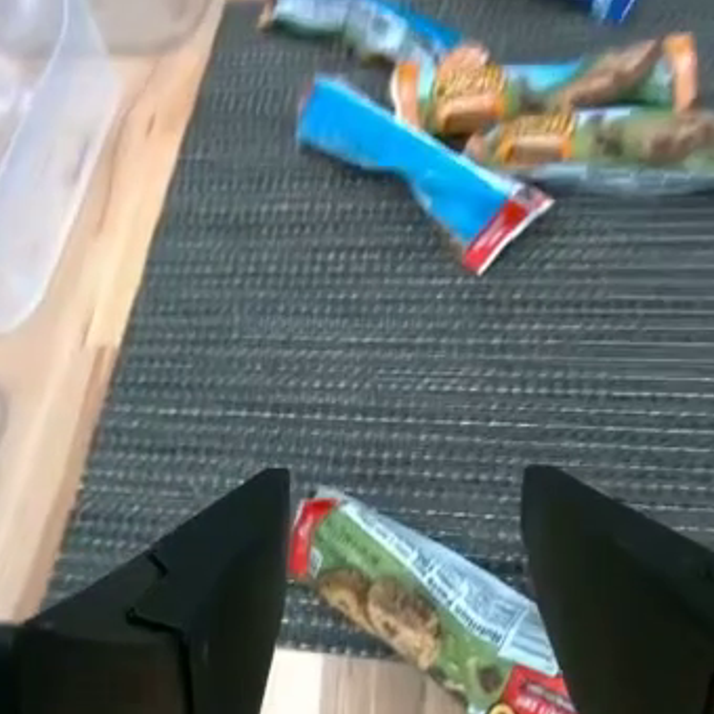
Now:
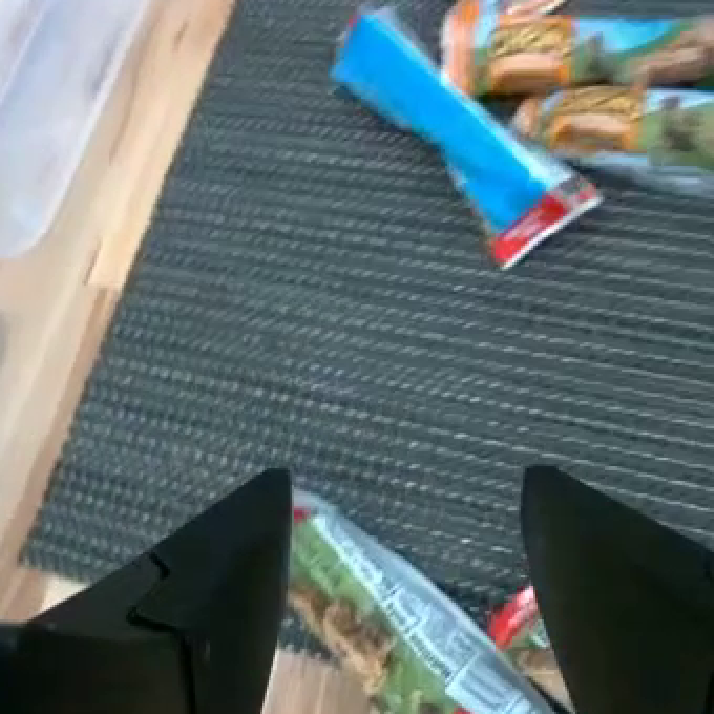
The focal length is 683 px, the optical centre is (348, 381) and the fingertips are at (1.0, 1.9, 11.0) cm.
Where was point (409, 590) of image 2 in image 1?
[444, 566]
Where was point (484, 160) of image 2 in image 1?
[446, 181]
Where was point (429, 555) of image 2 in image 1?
[456, 535]
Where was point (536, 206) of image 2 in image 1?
[498, 213]
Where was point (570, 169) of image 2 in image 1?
[521, 181]
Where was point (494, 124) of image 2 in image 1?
[450, 152]
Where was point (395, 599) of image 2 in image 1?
[434, 575]
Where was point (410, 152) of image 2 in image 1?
[376, 191]
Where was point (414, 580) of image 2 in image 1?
[448, 557]
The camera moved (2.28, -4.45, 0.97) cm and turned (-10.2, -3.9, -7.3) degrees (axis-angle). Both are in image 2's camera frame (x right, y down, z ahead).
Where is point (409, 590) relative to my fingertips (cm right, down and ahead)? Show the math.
In image 1: (444, 566)
Lens distortion: small
Corrected for the turn = (444, 566) rotated by (10.2, 3.9, 7.3) degrees = (472, 455)
Disparity in y = 455 - 590 = -135 px
Pixels from centre = 455 - 381 = 74 px
Depth = (focal length × move down - pixels from centre × move ahead) / disparity = (683 × (-4.45) - 74 × 0.97) / (-135) = (-3039.35 - 71.78) / (-135) = -3111.13 / (-135) = 23.0 cm
Right of the camera = (x - centre x) × depth / focal length = (409 - 348) × 23.0 / 683 = 2.1 cm
Down from the camera = (y - centre y) × depth / focal length = (590 - 381) × 23.0 / 683 = 7.0 cm
Offset = (right, down, depth) - fingertips = (2.1, 7.0, 23.0) - (1.0, 1.9, 11.0) = (1.1, 5.1, 12.0) cm
Between the fingers? no
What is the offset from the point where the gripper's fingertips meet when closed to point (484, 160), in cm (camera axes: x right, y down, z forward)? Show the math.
In image 1: (446, 181)
Lens distortion: small
Corrected for the turn = (446, 181) rotated by (10.2, 3.9, 7.3) degrees = (538, 55)
Disparity in y = 55 - 160 = -105 px
Pixels from centre = 55 - 381 = -326 px
Depth = (focal length × move down - pixels from centre × move ahead) / disparity = (683 × (-4.45) - (-326) × 0.97) / (-105) = (-3039.35 - (-316.22)) / (-105) = -2723.13 / (-105) = 25.9 cm
Right of the camera = (x - centre x) × depth / focal length = (484 - 348) × 25.9 / 683 = 5.2 cm
Down from the camera = (y - centre y) × depth / focal length = (160 - 381) × 25.9 / 683 = -8.4 cm
Offset = (right, down, depth) - fingertips = (5.2, -8.4, 25.9) - (1.0, 1.9, 11.0) = (4.2, -10.3, 14.9) cm
Between the fingers? no
